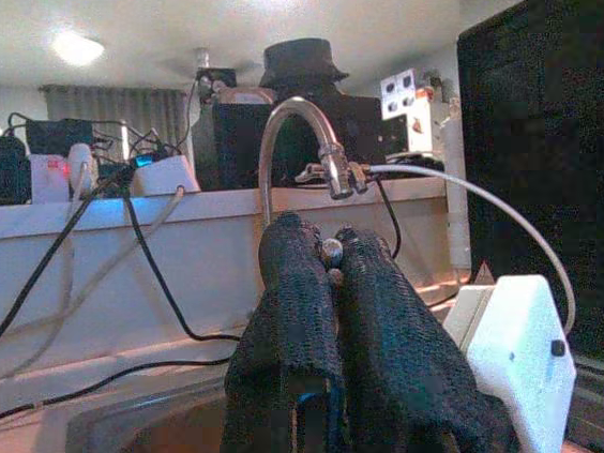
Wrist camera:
Query: Range to the spot at (x=478, y=348)? [metres] Format: JSON
Result: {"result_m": 0.124}
Query: Range to the spot at (x=409, y=346)? [metres] Format: JSON
Result: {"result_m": 0.064}
Query: Range to the spot at (x=104, y=418)? [metres] Format: JSON
Result: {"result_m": 0.462}
Query: Range to the spot at (x=57, y=384)? [metres] Format: JSON
Result: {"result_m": 0.506}
Query: Range to the spot at (x=95, y=312)? [metres] Format: JSON
Result: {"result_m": 0.526}
Query: Range to the spot at (x=55, y=416)? [metres] Format: JSON
Result: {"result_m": 0.472}
